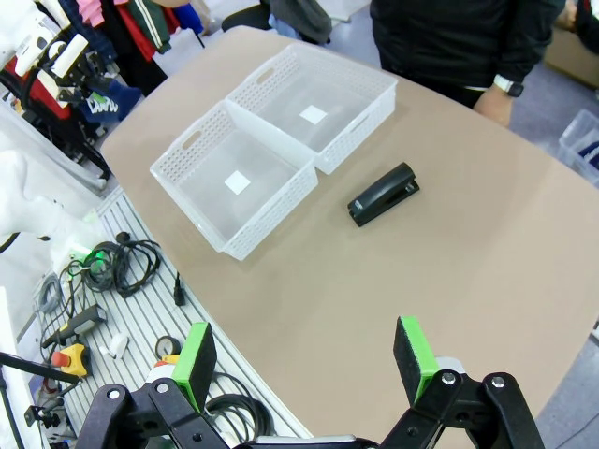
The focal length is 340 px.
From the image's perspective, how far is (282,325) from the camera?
498 millimetres

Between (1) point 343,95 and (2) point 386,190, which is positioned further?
(1) point 343,95

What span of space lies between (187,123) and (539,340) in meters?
0.857

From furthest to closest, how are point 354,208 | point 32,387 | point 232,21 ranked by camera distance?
1. point 232,21
2. point 32,387
3. point 354,208

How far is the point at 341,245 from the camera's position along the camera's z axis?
0.526 m

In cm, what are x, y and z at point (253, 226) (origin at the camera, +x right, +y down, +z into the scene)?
(-7.3, -0.6, 52.3)

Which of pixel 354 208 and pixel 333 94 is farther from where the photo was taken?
pixel 333 94

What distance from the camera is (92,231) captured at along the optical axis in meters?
0.882

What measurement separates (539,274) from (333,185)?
36.7 cm

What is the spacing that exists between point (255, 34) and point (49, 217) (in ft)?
2.593

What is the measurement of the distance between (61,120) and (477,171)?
84.64 inches

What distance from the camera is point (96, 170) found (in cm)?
234.0

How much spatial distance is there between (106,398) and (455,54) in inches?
30.04

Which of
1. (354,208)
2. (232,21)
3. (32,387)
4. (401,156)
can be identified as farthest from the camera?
(232,21)

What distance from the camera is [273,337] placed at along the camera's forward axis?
19.42 inches

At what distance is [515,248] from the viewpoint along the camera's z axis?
436 mm

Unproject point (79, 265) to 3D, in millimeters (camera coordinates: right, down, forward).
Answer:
(-619, 96, 810)

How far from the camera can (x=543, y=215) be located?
0.440 meters

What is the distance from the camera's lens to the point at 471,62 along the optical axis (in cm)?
58.9

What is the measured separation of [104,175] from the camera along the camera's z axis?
2322 mm

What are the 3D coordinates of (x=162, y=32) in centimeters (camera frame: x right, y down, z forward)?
(-77.2, -111.4, 157.2)

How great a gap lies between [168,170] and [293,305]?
39.0 cm

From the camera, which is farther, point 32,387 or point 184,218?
point 32,387
